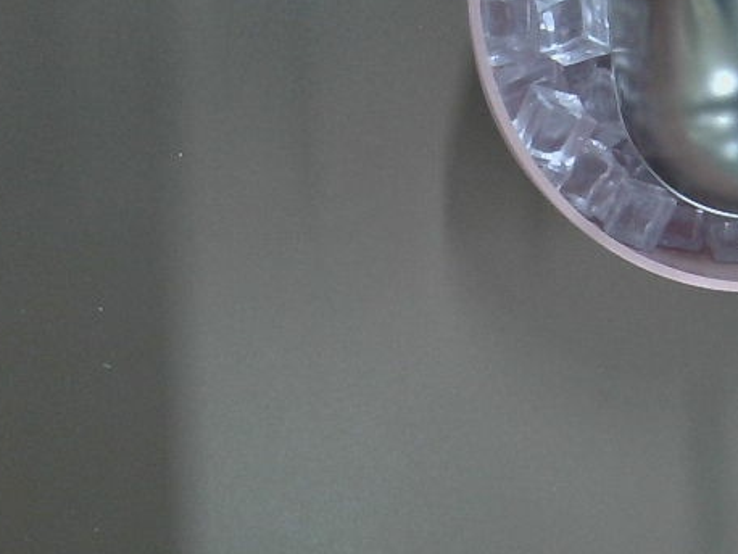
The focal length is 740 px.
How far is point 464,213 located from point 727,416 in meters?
0.16

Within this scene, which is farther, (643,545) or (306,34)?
(643,545)

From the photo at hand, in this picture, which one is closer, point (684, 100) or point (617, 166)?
point (684, 100)

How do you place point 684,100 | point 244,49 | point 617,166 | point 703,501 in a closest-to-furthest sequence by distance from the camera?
point 684,100 < point 617,166 < point 244,49 < point 703,501

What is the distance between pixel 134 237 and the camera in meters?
0.33

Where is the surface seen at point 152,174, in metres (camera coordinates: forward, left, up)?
(0.326, 0.092, 0.043)

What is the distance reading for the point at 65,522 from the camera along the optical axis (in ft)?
1.10

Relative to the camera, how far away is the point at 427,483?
340 mm

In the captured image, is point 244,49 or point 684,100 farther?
point 244,49

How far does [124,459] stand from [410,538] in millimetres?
134

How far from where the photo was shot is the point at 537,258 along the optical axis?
334 mm

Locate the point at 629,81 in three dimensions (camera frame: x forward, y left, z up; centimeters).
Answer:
(26.3, -9.3, 7.0)

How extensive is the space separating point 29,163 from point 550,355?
24.1cm

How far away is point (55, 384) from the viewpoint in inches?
13.07

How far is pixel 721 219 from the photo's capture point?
0.878ft

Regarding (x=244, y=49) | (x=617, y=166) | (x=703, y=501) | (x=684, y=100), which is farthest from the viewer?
(x=703, y=501)

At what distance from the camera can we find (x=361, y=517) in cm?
34.1

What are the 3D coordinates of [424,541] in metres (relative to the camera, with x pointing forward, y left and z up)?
(0.342, -0.026, -0.124)

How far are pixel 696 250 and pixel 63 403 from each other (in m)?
0.27

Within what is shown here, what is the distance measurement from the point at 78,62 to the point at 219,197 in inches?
3.12

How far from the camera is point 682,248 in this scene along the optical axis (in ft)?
0.90

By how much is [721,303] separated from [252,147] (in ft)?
0.74

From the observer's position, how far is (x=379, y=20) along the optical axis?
32.4cm
